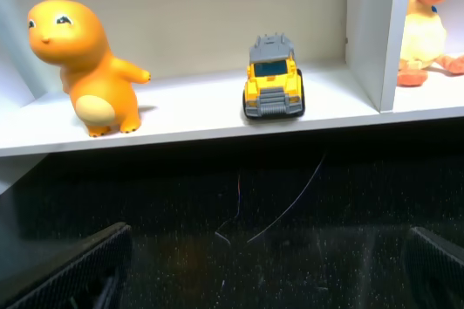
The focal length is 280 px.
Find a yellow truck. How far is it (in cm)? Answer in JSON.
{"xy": [273, 90], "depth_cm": 26.4}
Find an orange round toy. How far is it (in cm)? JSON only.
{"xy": [68, 42], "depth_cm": 25.9}
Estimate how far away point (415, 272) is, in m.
0.090
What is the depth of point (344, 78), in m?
0.368
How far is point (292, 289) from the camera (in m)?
0.242
